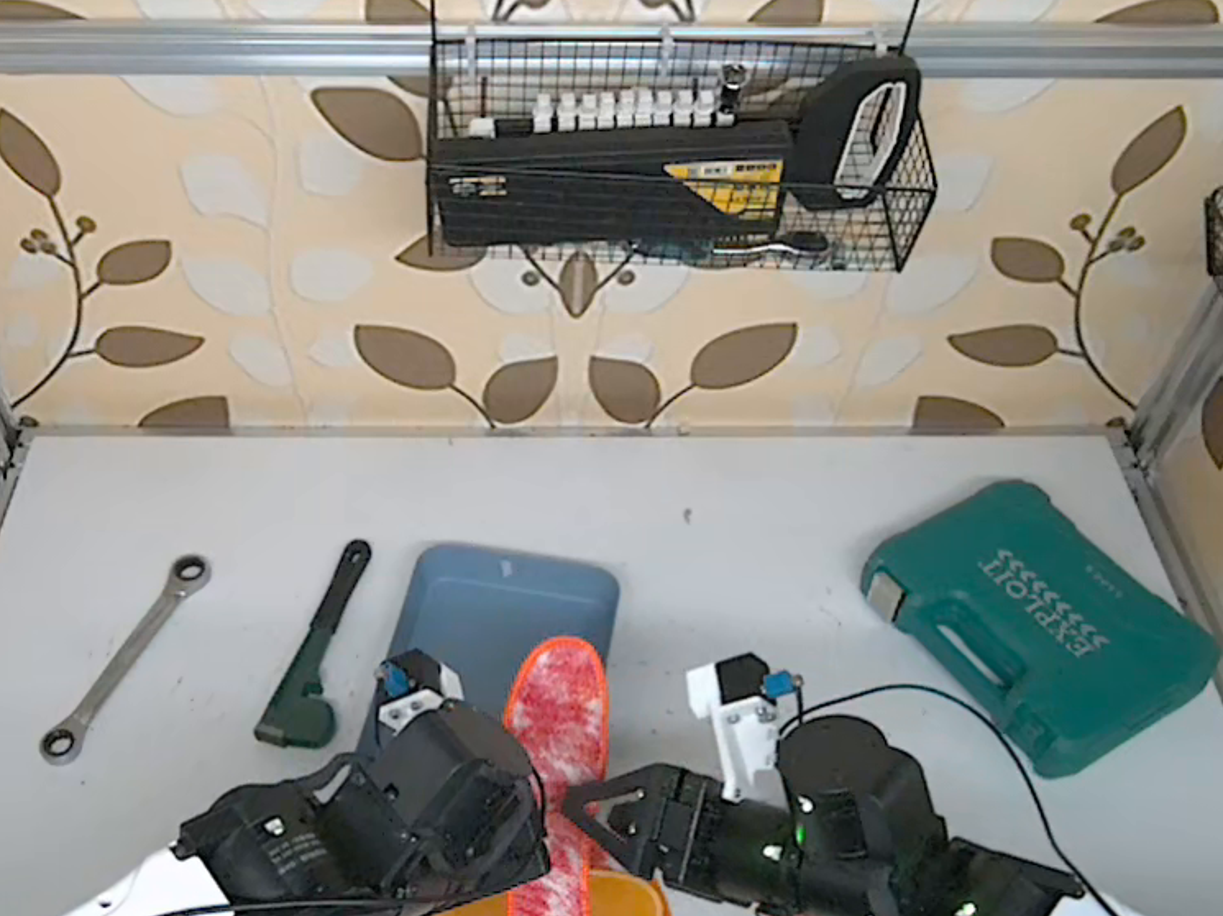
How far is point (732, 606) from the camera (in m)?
1.091
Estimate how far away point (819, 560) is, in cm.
111.9
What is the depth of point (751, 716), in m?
0.733
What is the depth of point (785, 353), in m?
1.189
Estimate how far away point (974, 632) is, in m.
1.036
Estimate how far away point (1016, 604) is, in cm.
103.5
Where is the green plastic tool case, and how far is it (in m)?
(1081, 662), 0.999 m
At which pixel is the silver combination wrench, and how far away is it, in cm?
(63, 746), 100.0 cm
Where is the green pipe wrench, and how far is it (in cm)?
(301, 714), 101.1 cm
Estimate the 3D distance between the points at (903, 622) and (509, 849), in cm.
58.4
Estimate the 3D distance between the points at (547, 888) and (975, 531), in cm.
57.3
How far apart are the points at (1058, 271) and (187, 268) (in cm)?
80.1
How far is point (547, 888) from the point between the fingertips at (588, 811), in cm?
5.5
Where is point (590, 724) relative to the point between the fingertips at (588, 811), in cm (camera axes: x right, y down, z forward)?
0.2, -5.5, 0.8
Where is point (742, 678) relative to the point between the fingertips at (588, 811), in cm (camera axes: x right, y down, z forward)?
9.1, -9.0, -4.0
